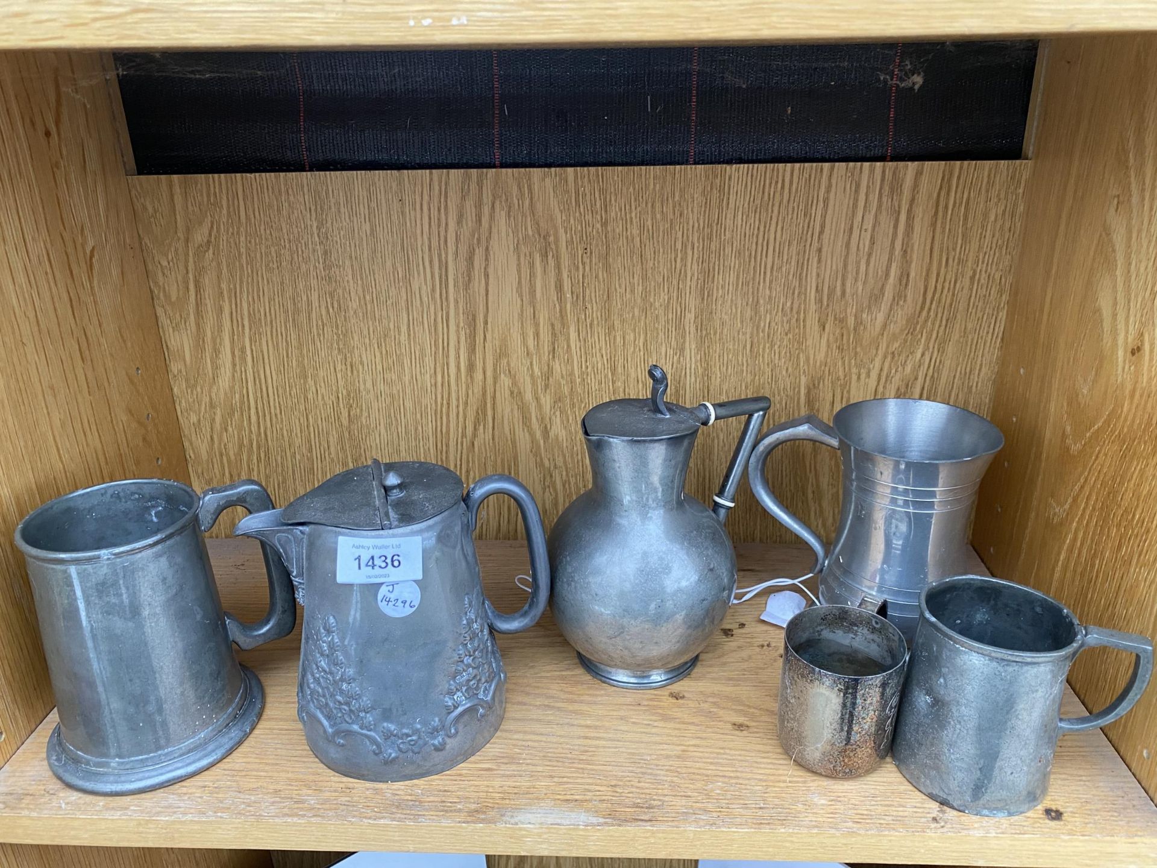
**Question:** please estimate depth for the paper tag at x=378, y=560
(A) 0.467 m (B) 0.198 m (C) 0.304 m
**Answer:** A

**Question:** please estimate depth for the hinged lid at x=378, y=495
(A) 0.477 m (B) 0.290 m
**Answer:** A

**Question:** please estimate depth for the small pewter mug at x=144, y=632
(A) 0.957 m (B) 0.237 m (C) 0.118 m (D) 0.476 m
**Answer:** D

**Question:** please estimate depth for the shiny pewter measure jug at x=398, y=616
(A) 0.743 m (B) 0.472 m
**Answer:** B

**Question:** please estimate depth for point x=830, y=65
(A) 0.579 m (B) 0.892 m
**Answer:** A

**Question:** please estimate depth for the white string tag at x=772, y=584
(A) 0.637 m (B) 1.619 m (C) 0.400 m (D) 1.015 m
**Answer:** A

